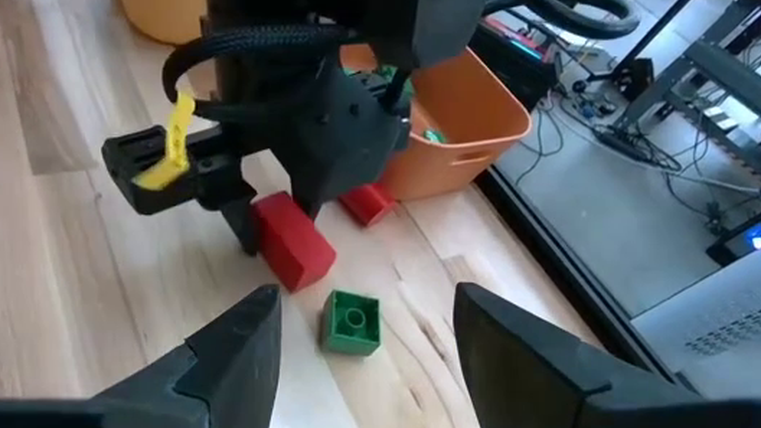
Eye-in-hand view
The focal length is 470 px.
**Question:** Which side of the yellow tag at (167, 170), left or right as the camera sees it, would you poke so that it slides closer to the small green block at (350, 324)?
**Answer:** left

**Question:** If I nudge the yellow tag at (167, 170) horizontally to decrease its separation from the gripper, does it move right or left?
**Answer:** right

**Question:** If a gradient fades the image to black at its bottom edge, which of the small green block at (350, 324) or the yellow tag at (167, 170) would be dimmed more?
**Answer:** the small green block

